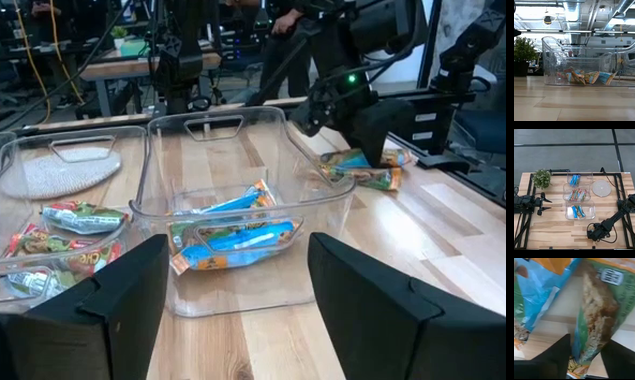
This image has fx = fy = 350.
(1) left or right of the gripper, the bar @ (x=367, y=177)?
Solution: right
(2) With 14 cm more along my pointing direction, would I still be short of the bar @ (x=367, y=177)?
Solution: yes
